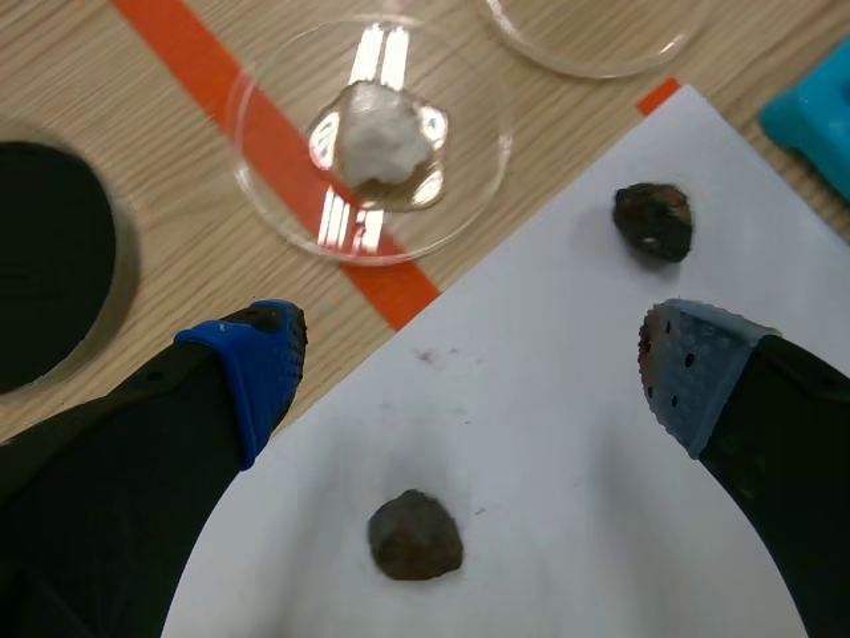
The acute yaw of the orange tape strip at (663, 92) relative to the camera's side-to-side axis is 42 degrees.
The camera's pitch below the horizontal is 80 degrees.
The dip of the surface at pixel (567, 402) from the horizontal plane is 0 degrees.
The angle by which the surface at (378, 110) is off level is 10 degrees.
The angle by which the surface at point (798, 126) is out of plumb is 6 degrees.
